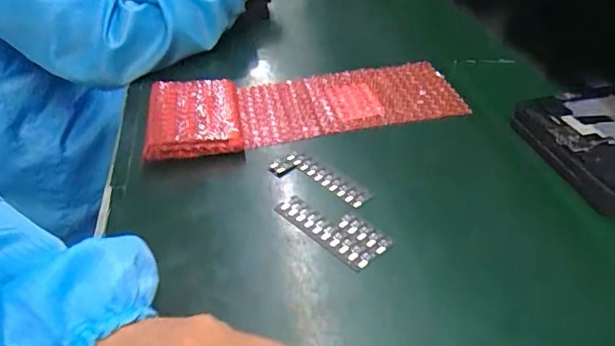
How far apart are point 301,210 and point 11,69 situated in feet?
1.812

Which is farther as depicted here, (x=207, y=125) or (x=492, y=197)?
(x=207, y=125)

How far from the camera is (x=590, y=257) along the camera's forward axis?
17.29 inches

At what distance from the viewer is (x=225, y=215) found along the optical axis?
1.454ft

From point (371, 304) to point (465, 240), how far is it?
120 mm

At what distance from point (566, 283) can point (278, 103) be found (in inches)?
13.30

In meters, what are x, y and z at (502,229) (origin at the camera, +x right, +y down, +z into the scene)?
(0.182, 0.053, 0.473)

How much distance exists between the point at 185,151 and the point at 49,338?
23.6 cm

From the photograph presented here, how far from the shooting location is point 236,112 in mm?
539

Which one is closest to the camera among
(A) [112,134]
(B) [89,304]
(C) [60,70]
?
(B) [89,304]

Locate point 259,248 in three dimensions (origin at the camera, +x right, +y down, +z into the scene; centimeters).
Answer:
(-4.0, 6.2, 41.7)

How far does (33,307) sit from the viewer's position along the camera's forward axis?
0.288 m

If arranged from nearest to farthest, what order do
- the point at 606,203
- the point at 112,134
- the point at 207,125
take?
the point at 606,203
the point at 207,125
the point at 112,134

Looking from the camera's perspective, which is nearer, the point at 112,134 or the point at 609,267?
the point at 609,267

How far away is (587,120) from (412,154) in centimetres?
17.2

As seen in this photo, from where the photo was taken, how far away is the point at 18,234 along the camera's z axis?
345 millimetres

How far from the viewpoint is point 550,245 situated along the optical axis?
45.7 cm

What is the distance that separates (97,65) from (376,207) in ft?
1.261

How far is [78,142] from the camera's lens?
779mm

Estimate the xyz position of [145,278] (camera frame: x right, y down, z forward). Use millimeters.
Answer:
(-105, 69, 330)

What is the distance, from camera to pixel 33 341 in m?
0.285

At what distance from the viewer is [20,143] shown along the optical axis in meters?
0.741

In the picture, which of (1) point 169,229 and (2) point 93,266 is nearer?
(2) point 93,266
